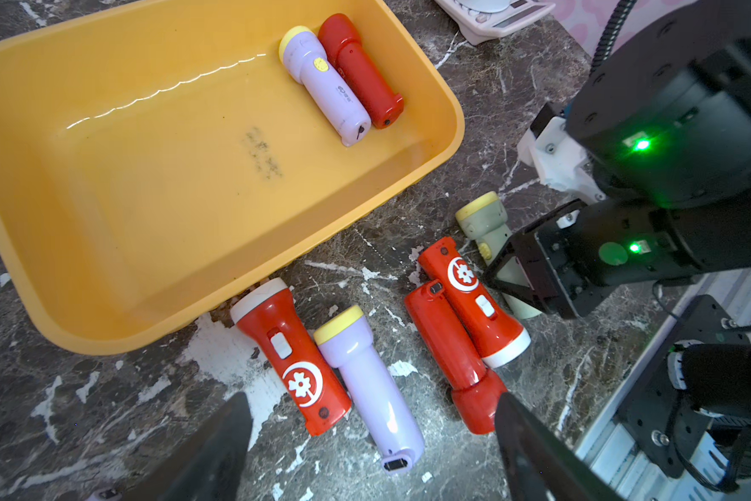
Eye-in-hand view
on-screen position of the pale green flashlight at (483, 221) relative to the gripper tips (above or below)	Above.
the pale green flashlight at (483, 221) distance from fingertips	23.4 centimeters.
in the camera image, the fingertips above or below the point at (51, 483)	Above.
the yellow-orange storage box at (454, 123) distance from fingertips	24.7 centimeters.
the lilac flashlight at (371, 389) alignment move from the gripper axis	Left: 0.2 centimeters, then down: 11.1 centimeters.
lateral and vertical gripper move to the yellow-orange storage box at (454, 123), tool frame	Right: 7.6 centimeters, then up: 6.1 centimeters.
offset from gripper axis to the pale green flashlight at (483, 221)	Right: 11.1 centimeters, then down: 2.3 centimeters.
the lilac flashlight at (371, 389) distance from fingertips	14.4 centimeters.
